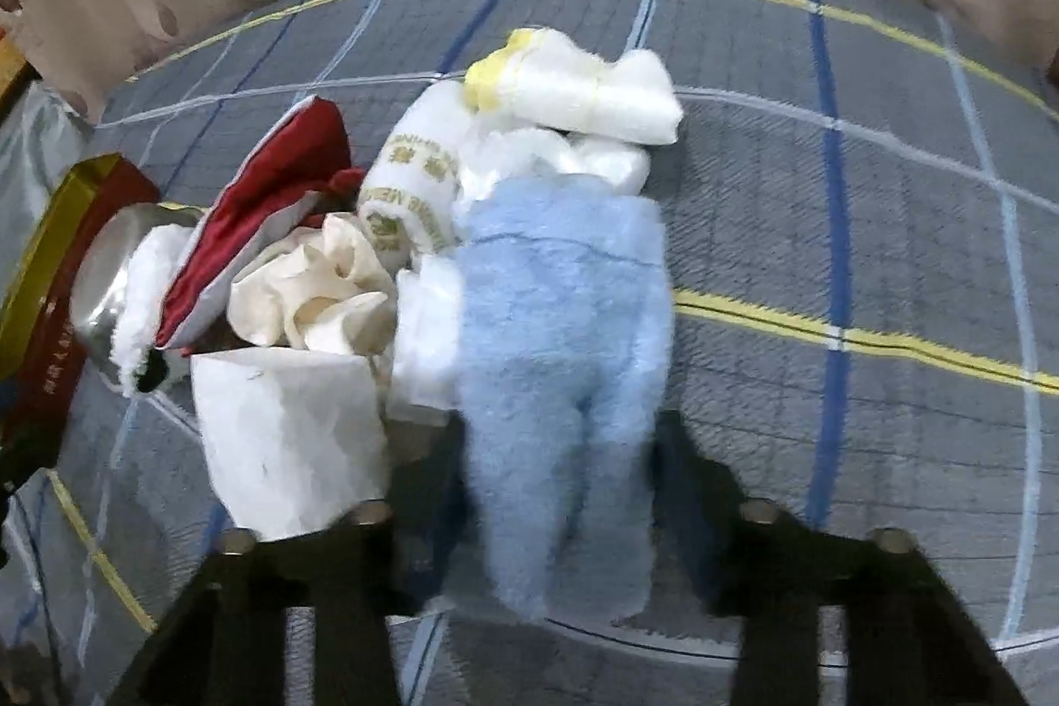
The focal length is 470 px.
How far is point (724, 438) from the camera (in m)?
0.136
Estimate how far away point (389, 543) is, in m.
0.069
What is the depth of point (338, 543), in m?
0.066
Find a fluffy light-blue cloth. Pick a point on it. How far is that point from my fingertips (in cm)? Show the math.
Where the fingertips would meet: pixel (568, 431), depth ≈ 12.9 cm
Fluffy light-blue cloth: pixel (569, 298), depth ≈ 10.5 cm
Forward = object depth - fingertip depth = 10.5 - 12.9 = -2.4 cm
Right of the fingertips ≈ 0.0 cm
Down from the fingertips ≈ -3.7 cm
Total distance = √(forward² + right² + down²) = √((-2.4)² + 0.0² + (-3.7)²) = 4.4 cm
